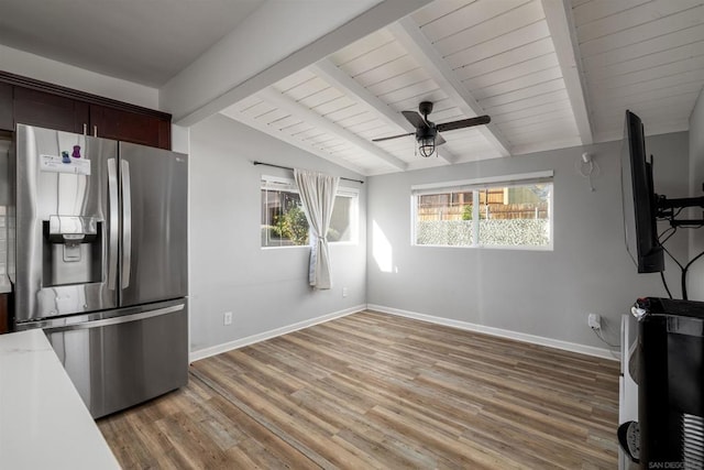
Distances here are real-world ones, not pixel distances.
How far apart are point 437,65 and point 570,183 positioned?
2287 millimetres

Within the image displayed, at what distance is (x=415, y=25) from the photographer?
2.10 m

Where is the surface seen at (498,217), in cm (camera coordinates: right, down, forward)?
(188, -23, 418)

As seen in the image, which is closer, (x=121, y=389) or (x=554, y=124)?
(x=121, y=389)

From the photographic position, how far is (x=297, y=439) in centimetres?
210

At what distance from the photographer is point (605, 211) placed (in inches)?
135

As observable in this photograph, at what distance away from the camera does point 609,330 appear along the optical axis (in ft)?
11.2

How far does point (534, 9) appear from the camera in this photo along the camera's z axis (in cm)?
194

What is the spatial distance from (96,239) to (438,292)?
392cm

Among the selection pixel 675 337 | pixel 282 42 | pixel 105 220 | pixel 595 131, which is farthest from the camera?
pixel 595 131

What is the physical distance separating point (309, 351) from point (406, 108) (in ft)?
9.05

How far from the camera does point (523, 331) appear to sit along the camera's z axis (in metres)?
3.96

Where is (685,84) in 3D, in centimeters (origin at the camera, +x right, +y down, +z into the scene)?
(252, -114, 247)

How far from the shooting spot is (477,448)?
203 centimetres

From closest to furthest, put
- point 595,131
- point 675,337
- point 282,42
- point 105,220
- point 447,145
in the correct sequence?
point 675,337 → point 282,42 → point 105,220 → point 595,131 → point 447,145

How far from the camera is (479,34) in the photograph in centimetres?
218

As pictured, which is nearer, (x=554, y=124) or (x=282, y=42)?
(x=282, y=42)

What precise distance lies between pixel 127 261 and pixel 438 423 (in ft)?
8.14

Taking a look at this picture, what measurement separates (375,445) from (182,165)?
8.16 ft

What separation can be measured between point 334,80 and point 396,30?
787 mm

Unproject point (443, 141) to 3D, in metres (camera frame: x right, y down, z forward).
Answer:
(0.89, -0.90, 3.16)

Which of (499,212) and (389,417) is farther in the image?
(499,212)

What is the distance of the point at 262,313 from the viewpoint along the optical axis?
400cm
